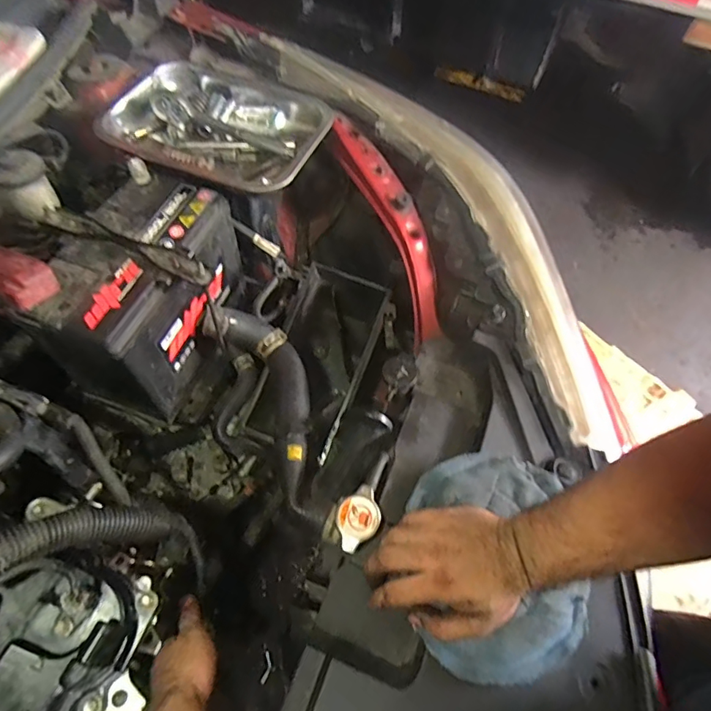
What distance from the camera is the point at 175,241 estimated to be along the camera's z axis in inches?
20.04

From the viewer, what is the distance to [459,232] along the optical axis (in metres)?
0.593

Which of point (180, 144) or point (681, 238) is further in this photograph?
point (681, 238)

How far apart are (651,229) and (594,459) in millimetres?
1996

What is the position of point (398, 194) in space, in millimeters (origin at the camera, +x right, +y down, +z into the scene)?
(56, -208, 602)

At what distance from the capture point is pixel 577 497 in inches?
14.12

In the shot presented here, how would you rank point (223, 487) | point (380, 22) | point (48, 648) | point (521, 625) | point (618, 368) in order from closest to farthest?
point (48, 648), point (521, 625), point (223, 487), point (618, 368), point (380, 22)

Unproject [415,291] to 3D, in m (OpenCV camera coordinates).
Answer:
(0.080, -0.085, 0.619)

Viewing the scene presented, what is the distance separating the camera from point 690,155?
1846 millimetres

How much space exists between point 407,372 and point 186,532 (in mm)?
292

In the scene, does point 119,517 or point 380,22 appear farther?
point 380,22

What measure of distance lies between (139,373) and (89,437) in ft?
0.278

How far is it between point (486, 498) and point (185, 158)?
50.6cm

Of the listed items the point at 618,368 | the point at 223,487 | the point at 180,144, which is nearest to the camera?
the point at 180,144

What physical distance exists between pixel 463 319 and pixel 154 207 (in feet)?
1.289

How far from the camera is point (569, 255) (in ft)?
6.628

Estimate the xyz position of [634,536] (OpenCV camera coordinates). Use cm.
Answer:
(19.4, 12.6, 32.2)

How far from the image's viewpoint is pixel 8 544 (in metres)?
0.360

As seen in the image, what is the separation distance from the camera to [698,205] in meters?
1.986

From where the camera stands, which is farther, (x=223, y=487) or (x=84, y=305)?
(x=223, y=487)

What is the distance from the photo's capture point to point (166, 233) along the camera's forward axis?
0.514m

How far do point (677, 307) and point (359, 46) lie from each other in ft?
5.858

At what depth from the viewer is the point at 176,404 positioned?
601 millimetres
